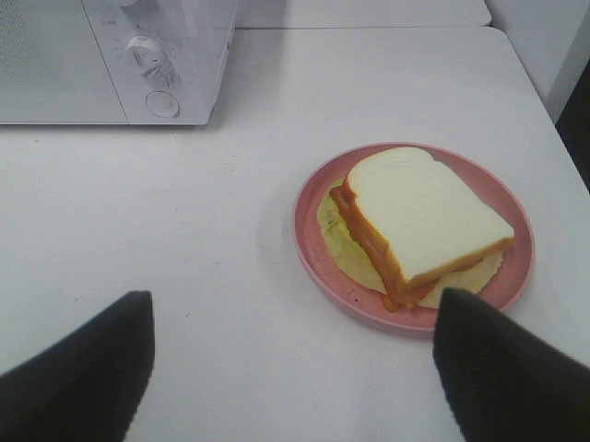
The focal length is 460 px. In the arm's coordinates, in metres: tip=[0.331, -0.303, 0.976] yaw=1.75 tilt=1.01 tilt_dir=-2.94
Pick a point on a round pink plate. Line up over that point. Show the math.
Round pink plate: at (318, 253)
Where the gripper would land: below the picture
Gap right in the picture ≈ 0.020 m
Gap up in the picture ≈ 0.166 m
Picture right, in the arm's axes = (cos(yaw), sin(yaw)) = (cos(1.75), sin(1.75)) = (-0.178, 0.984)
Picture up, in the arm's axes = (-sin(yaw), cos(yaw)) = (-0.984, -0.178)
Move = gap right × picture right + gap up × picture up = 0.020 × (-0.178, 0.984) + 0.166 × (-0.984, -0.178) = (-0.167, -0.010) m
New position = tip + move = (0.331, -0.303) + (-0.167, -0.010) = (0.164, -0.313) m
Distance to move = √((-0.167)² + (-0.010)²) = 0.167 m
Lined up already (within 0.02 m)? 0.167 ≥ 0.02, so no
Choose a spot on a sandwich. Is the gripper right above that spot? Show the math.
Sandwich: at (419, 221)
Where the gripper would land: below the picture
Gap right in the picture ≈ 0.103 m
Gap up in the picture ≈ 0.171 m
Picture right, in the arm's axes = (cos(yaw), sin(yaw)) = (cos(1.75), sin(1.75)) = (-0.178, 0.984)
Picture up, in the arm's axes = (-sin(yaw), cos(yaw)) = (-0.984, -0.178)
Move = gap right × picture right + gap up × picture up = 0.103 × (-0.178, 0.984) + 0.171 × (-0.984, -0.178) = (-0.187, 0.071) m
New position = tip + move = (0.331, -0.303) + (-0.187, 0.071) = (0.144, -0.232) m
Distance to move = √((-0.187)² + 0.071²) = 0.200 m
Lined up (within 0.02 m)? 0.200 ≥ 0.02, so no
